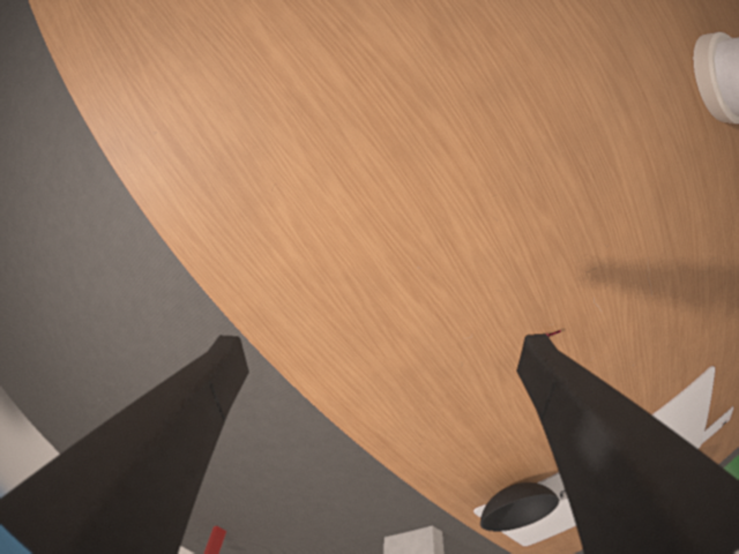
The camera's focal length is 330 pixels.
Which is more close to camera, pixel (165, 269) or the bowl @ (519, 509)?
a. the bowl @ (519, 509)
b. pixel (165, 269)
a

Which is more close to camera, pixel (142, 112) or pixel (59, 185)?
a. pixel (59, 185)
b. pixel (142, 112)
b

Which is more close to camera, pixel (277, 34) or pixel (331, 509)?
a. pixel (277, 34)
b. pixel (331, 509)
a

